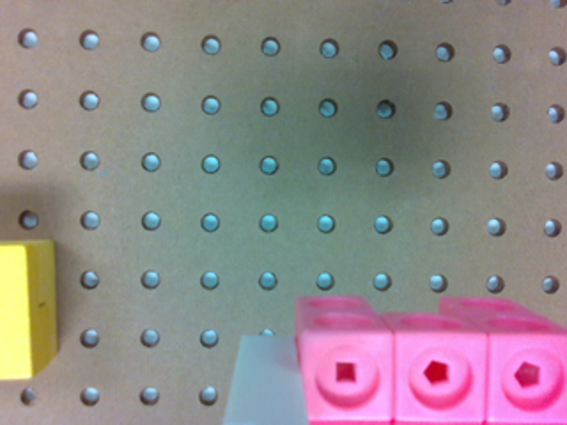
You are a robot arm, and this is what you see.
Prompt: How far back from the lens is the yellow cube located at x=23, y=307 in centimetres? Digits only.
Response: 20.5

Prompt: Could you work out the distance between the spot at pixel x=431, y=190 and the pink block located at x=434, y=367 in centimetres? Digits only.
Response: 13.7

Prompt: Give me the depth of the pink block located at x=434, y=367. Report lengths in centimetres. Digits only.
Response: 11.5

Prompt: The spot at pixel x=511, y=367 — depth in centimetres? Digits only.
Response: 11.4

Prompt: depth from camera for the spot at pixel x=172, y=273
Report lengths in centimetres. Digits only.
Response: 23.6

Prompt: what depth is the spot at pixel x=156, y=271 at
Report lengths in centimetres. Digits only.
Response: 23.6

